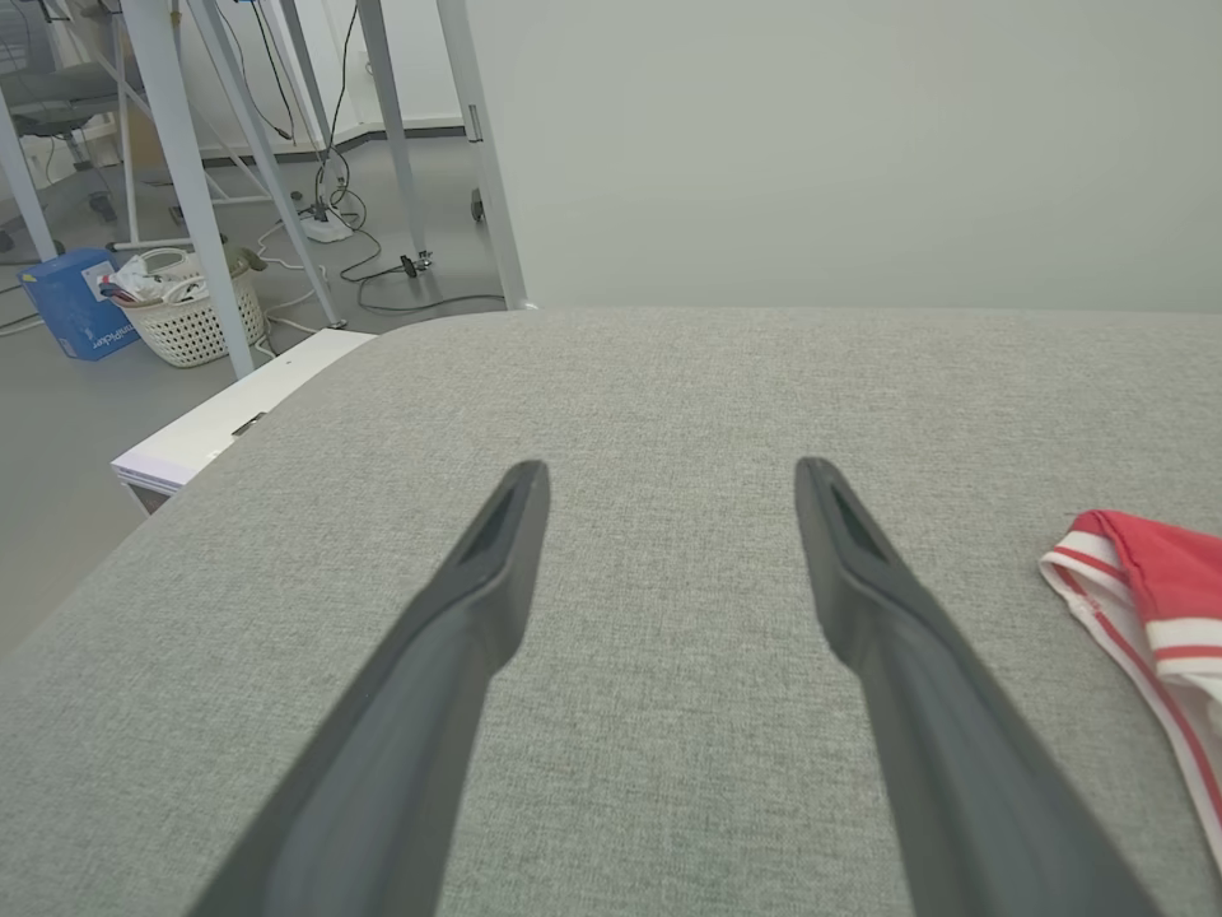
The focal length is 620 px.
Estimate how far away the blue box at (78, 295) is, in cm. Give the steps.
Physical size: about 22.2 cm
Endpoints: (59, 256), (107, 352)
Size in the image = sqrt((107 - 59)^2 + (352 - 256)^2) = 107 px
Depth = focal length * physical size / size in the image = 620 * 22.2 / 107 = 128.6 cm
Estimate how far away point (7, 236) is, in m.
2.212
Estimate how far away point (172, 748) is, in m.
0.201
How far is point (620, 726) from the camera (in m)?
0.190
